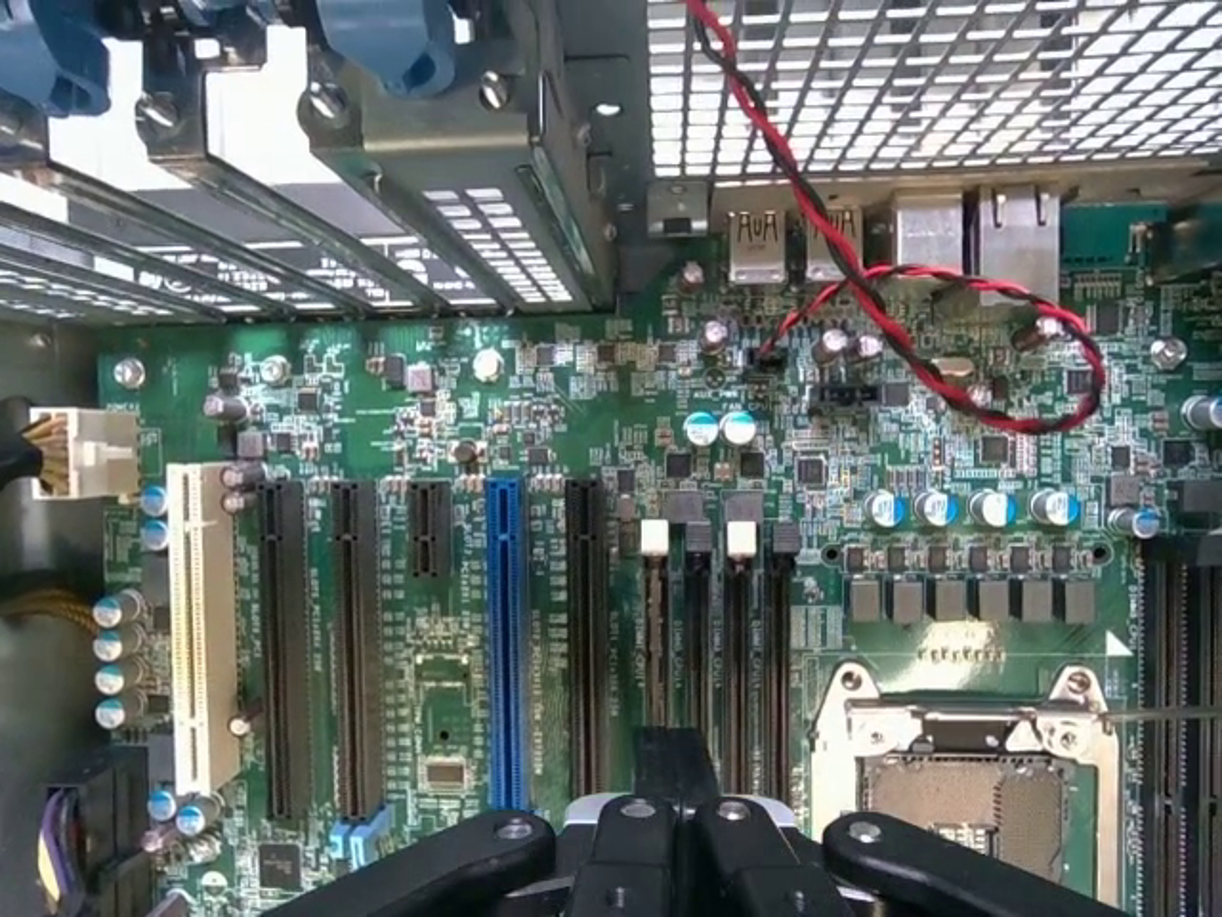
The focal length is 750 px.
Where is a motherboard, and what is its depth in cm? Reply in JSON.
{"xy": [422, 558], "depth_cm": 19.2}
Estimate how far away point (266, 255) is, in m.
0.142
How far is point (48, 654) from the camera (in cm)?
19.6
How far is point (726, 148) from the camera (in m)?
0.142
